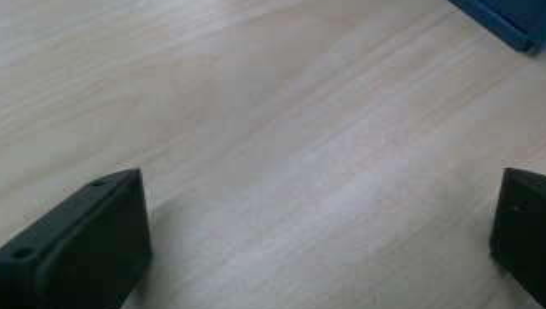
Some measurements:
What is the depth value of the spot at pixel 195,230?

That's 10.2cm.

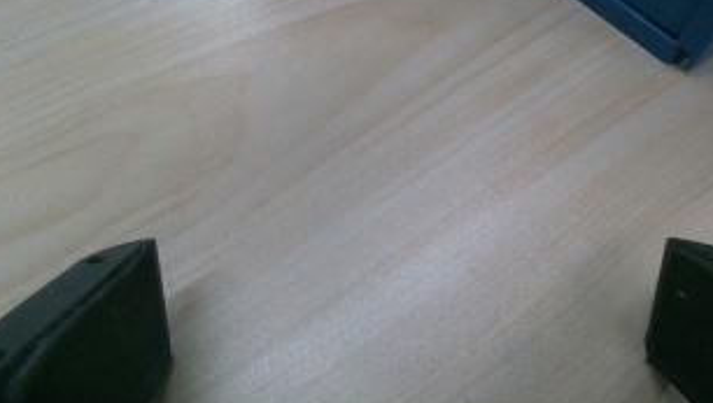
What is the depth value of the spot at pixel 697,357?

That's 7.4cm.

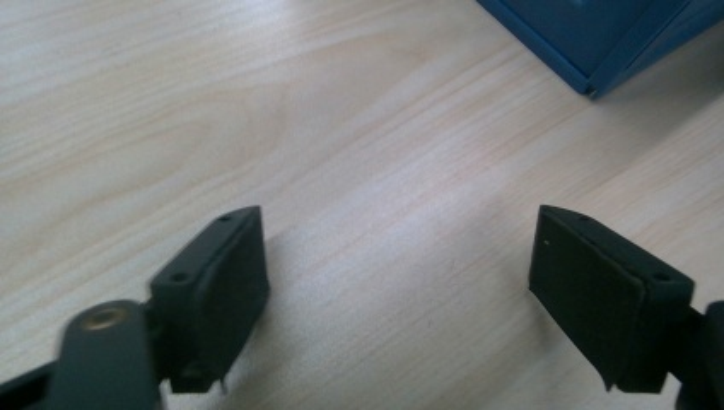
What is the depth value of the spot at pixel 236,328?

That's 7.4cm.

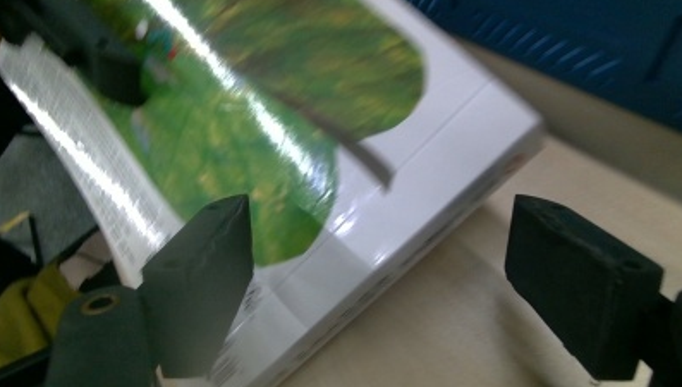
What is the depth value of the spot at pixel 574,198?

That's 12.6cm.

